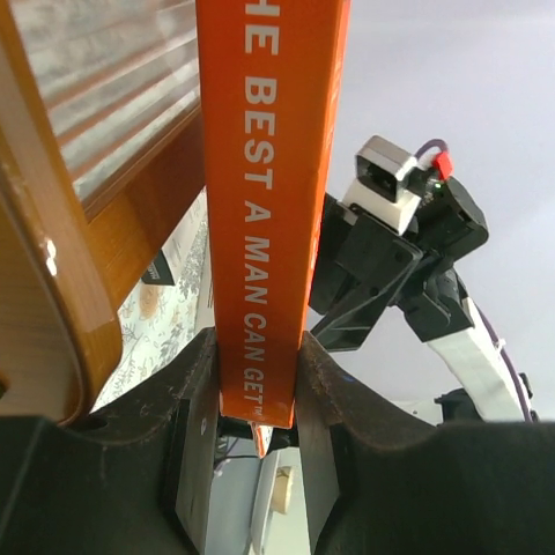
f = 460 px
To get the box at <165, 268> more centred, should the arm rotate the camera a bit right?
no

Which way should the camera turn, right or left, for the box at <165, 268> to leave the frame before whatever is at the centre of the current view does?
right

